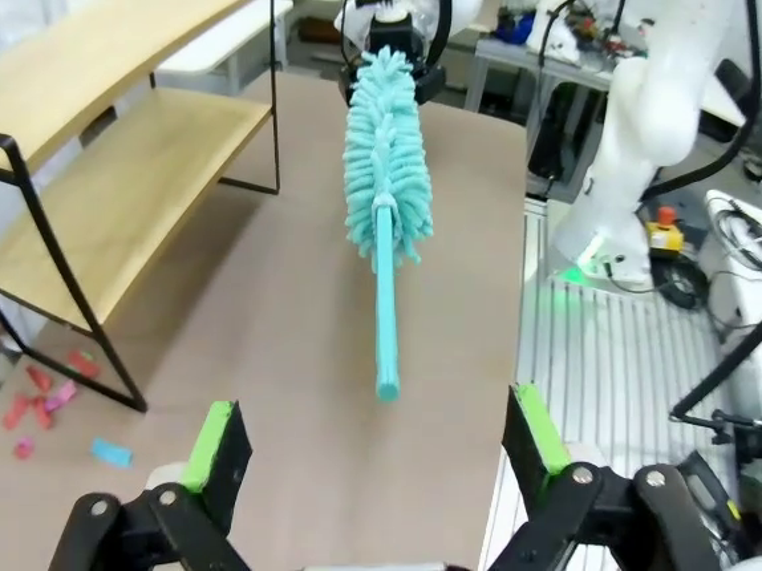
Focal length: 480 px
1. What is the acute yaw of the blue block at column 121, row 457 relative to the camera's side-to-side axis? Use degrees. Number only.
10
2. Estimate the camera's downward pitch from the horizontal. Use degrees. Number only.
50
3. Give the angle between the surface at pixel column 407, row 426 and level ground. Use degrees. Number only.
0
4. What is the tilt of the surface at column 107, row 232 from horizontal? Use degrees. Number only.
1
